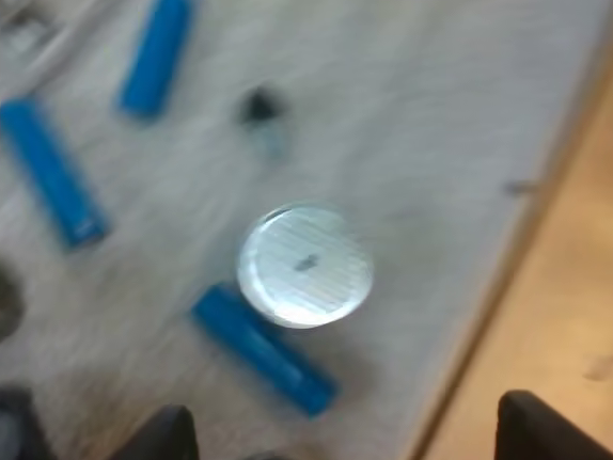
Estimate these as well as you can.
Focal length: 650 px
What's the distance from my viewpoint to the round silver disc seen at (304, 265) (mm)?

Roughly 244 millimeters

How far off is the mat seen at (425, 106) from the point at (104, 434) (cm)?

Roughly 19.1 centimeters

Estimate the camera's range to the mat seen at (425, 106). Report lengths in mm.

Roughly 292 millimeters

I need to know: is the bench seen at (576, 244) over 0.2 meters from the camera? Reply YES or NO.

YES

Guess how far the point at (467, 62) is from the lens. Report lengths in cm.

Roughly 30.0 centimeters

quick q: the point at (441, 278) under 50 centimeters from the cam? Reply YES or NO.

YES

